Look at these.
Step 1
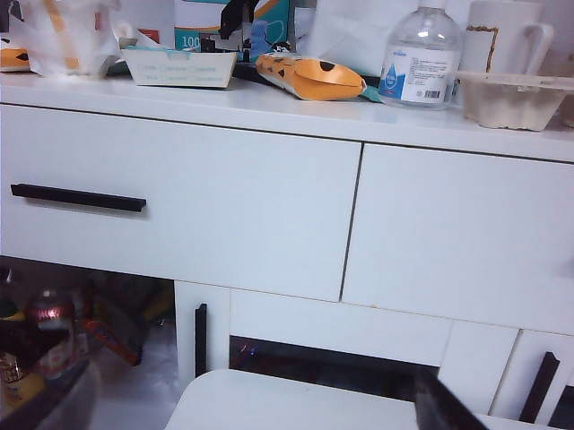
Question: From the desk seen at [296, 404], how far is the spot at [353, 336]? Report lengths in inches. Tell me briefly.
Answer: 4.0 in or so.

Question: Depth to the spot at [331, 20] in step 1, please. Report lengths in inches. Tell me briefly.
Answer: That's 22.1 in.

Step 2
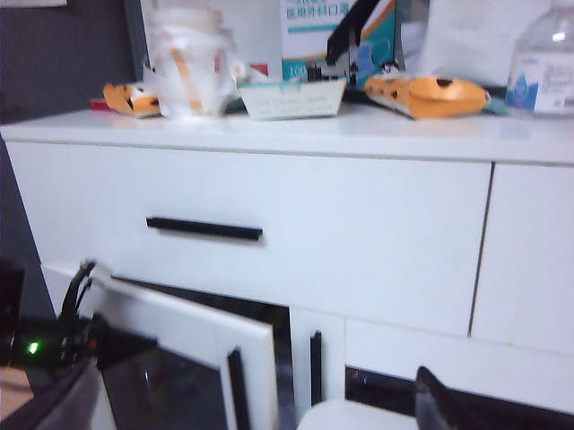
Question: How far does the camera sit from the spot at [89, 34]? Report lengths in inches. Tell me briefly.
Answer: Roughly 44.2 in from the viewpoint.

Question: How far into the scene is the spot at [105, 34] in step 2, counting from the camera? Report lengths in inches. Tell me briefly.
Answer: 45.0 in from the camera.

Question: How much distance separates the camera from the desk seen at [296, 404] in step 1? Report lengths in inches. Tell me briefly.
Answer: I'd estimate 18.6 in.

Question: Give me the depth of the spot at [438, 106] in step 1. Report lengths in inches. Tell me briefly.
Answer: Maybe 18.3 in.

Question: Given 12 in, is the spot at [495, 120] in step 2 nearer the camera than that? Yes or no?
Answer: no

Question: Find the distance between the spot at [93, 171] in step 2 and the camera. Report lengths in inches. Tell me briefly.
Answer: 20.3 in.

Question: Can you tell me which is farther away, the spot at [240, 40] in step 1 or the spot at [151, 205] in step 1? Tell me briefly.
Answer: That would be the spot at [240, 40] in step 1.

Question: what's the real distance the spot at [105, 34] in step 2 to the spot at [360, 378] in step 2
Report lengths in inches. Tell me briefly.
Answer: About 44.5 in, straight-line.

